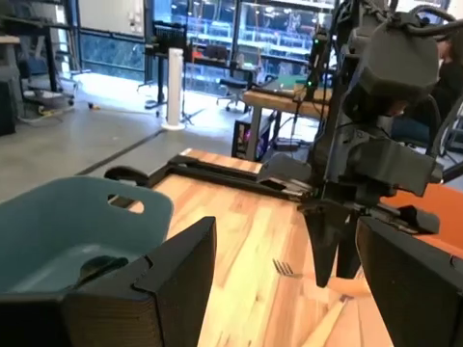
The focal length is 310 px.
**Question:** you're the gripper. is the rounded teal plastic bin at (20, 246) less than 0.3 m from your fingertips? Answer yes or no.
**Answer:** No

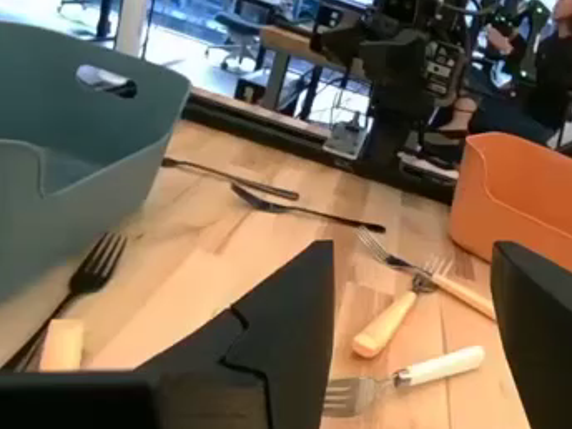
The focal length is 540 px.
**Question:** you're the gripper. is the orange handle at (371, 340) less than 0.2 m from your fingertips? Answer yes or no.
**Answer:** No

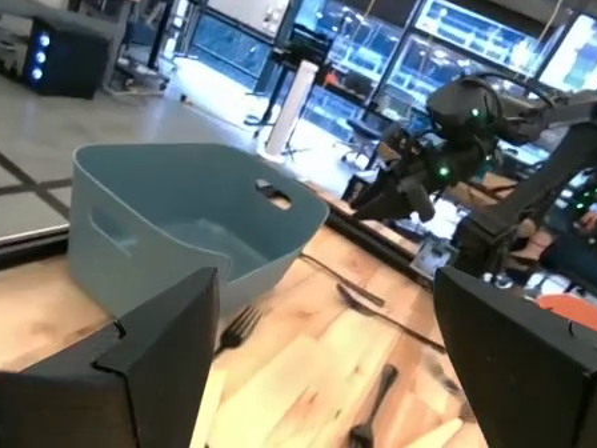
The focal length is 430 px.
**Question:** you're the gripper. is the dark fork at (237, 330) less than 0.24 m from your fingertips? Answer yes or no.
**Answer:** No

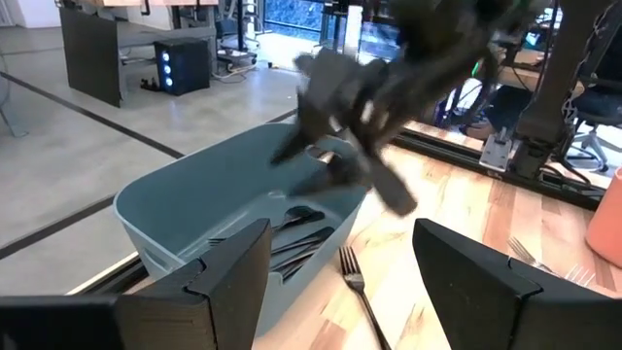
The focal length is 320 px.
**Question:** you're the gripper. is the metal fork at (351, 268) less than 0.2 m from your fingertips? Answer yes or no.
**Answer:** No

